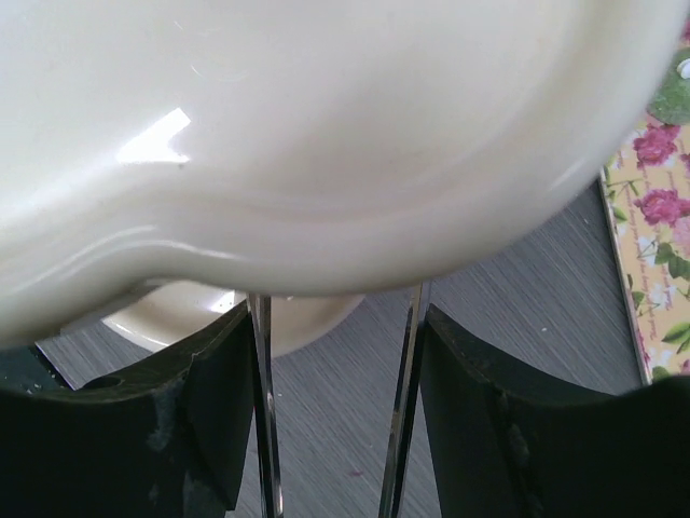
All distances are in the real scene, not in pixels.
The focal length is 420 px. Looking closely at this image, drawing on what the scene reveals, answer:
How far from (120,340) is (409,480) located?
0.230m

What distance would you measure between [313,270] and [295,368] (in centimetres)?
14.0

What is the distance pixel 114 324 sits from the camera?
0.534 ft

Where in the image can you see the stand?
(325,130)

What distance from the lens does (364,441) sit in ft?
1.001

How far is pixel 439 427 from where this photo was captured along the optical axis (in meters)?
0.109

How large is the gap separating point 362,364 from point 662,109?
300mm

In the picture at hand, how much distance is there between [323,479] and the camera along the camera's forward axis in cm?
30.1

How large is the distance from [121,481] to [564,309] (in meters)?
0.329

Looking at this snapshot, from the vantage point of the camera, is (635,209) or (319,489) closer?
(319,489)

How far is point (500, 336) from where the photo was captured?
0.317 m

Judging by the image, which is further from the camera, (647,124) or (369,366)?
(647,124)

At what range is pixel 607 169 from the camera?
0.326 m

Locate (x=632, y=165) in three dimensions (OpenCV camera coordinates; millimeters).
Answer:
(224, -73, 327)

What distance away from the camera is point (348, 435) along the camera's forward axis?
30.4cm

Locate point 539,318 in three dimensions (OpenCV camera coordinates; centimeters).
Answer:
(14.7, 4.6, 32.0)

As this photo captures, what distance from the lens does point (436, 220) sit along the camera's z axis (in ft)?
0.632

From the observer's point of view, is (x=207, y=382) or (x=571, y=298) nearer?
(x=207, y=382)
